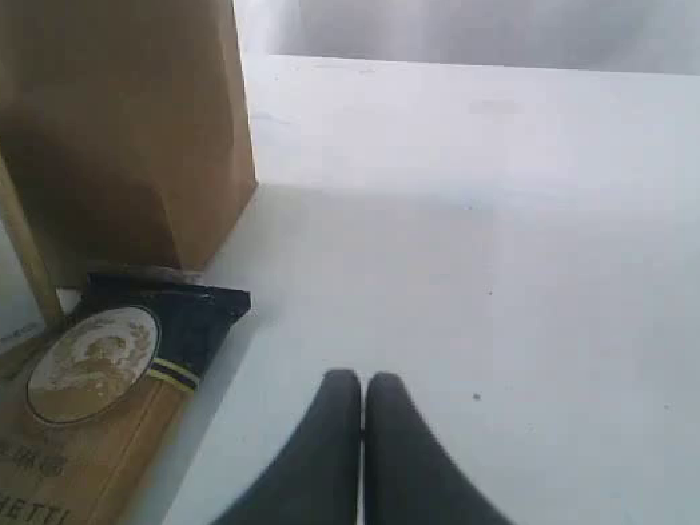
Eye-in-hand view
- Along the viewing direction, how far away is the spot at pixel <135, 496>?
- 29.4 cm
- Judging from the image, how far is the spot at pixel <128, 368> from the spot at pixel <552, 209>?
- 30.9 cm
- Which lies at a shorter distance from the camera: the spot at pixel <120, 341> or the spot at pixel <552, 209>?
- the spot at pixel <120, 341>
